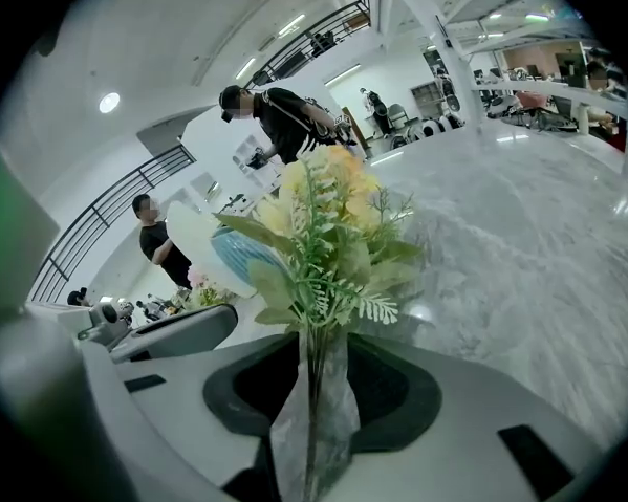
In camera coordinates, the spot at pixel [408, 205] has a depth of 20.2 cm.
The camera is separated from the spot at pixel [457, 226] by 13.3 cm.
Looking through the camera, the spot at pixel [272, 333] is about 19.2 cm away.
